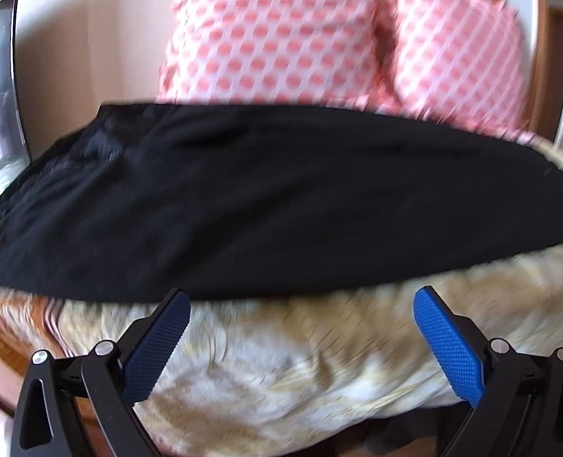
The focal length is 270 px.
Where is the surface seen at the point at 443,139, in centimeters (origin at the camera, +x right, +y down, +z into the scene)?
(23.8, -13.1, 33.2)

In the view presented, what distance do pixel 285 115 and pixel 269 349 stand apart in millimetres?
353

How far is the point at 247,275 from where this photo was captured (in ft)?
0.492

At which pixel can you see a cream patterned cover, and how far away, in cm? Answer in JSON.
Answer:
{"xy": [304, 367], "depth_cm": 11.7}

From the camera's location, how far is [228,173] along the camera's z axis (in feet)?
0.827

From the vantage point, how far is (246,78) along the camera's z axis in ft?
1.554

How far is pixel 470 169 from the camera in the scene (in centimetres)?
27.0

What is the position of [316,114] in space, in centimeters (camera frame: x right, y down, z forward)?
(5.3, -17.8, 39.3)

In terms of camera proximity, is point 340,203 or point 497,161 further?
point 497,161

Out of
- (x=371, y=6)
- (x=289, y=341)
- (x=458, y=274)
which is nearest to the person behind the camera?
(x=289, y=341)

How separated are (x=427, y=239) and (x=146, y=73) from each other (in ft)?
2.468

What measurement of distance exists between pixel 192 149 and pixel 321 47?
364 millimetres

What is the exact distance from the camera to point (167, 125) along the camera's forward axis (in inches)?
14.19

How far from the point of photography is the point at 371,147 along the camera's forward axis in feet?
0.984

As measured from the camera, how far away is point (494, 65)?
1.301 feet

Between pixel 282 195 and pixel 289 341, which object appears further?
pixel 282 195

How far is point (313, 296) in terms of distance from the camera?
0.140 meters

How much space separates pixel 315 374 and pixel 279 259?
70mm
